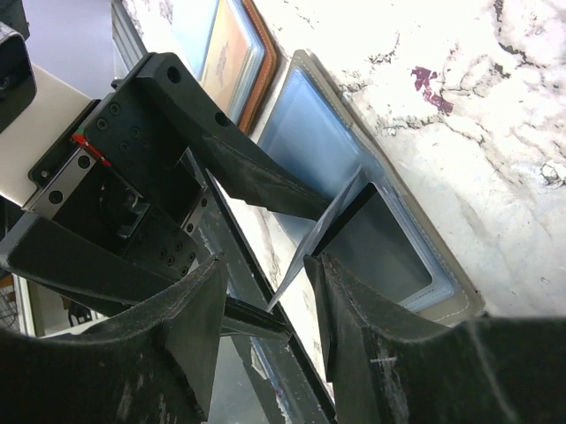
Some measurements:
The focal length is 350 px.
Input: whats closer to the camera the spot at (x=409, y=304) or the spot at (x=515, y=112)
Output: The spot at (x=515, y=112)
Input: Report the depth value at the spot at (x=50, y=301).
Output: About 212 centimeters
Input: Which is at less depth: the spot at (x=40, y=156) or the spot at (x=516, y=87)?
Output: The spot at (x=516, y=87)
